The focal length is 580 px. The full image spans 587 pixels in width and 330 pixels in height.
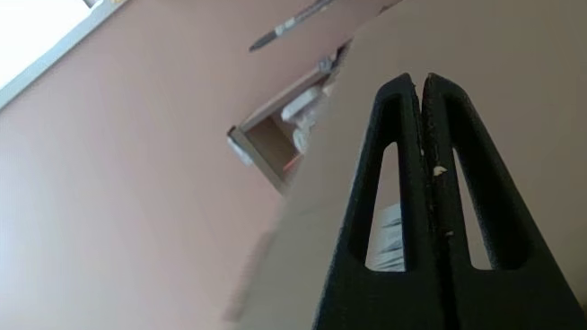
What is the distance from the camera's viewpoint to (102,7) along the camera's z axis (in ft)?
5.230

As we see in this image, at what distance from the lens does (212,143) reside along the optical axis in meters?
1.703

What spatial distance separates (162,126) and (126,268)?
0.523 metres

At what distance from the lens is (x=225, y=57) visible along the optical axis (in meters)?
1.588

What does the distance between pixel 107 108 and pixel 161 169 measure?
0.752 ft

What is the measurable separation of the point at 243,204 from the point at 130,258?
44.4cm

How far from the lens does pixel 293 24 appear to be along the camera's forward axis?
150.1 cm

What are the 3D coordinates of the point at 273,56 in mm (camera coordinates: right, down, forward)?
(-51, -293, 1554)

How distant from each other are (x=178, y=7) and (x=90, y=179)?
2.042 ft

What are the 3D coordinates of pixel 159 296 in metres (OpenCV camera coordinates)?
(-0.422, 0.419, 1.984)

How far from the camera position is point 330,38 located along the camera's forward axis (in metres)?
1.500

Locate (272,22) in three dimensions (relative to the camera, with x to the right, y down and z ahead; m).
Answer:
(-0.053, -0.374, 1.516)

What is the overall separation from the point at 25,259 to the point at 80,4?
88.5 centimetres

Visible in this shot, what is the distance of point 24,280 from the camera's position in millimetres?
2065

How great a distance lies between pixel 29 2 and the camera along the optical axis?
166.5cm

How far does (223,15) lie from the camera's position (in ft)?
5.055

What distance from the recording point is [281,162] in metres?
1.673

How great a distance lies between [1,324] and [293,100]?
4.438 ft
